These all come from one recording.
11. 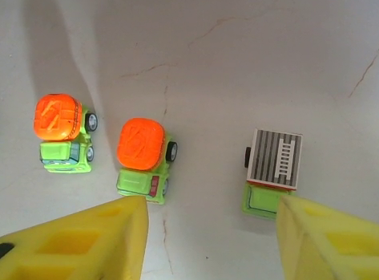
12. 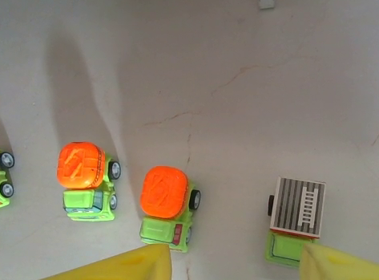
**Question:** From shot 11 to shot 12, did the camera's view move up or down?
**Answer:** up

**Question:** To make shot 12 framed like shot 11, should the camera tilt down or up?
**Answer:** down

